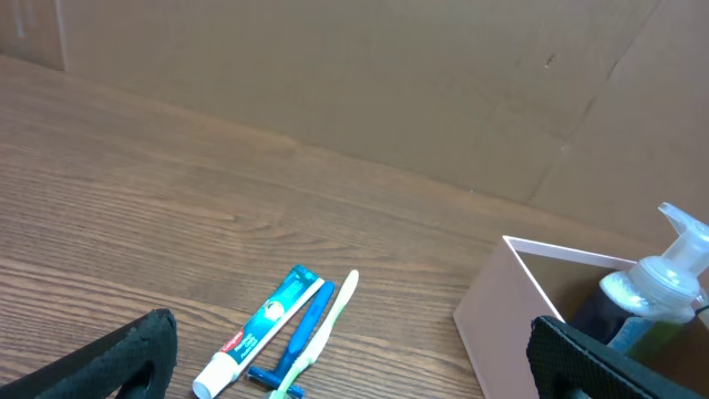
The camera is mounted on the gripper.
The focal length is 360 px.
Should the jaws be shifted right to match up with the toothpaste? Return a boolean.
false
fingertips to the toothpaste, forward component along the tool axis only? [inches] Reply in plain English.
That'd be 7.1 inches.
